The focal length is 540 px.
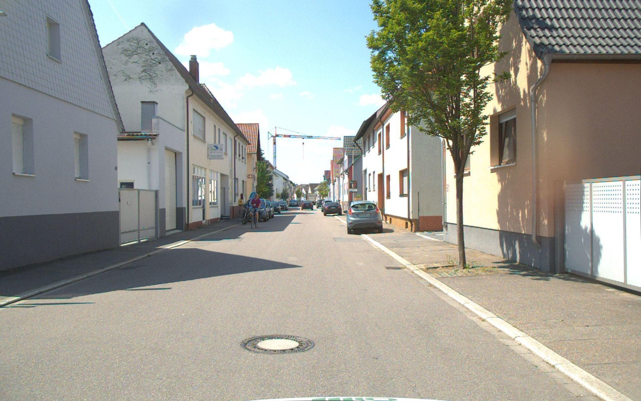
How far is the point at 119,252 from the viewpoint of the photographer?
16.0 meters

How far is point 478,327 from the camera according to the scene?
21.8 ft

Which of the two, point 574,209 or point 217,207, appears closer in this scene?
point 574,209

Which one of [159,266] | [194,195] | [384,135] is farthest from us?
[384,135]

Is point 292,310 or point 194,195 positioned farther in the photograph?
point 194,195

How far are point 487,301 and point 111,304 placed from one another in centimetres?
570

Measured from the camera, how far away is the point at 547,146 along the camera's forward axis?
10909 mm

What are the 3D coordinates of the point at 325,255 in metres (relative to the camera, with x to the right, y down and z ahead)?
(-0.01, 1.58, 15.43)

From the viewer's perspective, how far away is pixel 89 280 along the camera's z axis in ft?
36.5

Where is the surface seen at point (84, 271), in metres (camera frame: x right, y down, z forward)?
(-5.34, 1.58, 11.97)

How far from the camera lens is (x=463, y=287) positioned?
949 centimetres

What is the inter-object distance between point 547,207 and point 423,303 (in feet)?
14.1

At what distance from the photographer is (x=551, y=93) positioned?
1087 cm

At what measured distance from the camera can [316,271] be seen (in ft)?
38.7

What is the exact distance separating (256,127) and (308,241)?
45077 millimetres

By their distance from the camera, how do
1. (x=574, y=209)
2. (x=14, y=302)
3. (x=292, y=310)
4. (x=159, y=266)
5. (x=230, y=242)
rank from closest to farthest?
(x=292, y=310)
(x=14, y=302)
(x=574, y=209)
(x=159, y=266)
(x=230, y=242)

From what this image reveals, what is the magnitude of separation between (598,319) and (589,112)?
553 centimetres

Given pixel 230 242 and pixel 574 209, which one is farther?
pixel 230 242

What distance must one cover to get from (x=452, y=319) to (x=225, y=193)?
36.6m

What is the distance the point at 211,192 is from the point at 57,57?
2148 centimetres

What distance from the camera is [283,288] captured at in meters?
9.45

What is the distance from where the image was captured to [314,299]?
332 inches

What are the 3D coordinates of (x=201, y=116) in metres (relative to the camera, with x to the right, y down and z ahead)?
(-7.40, -4.56, 31.99)
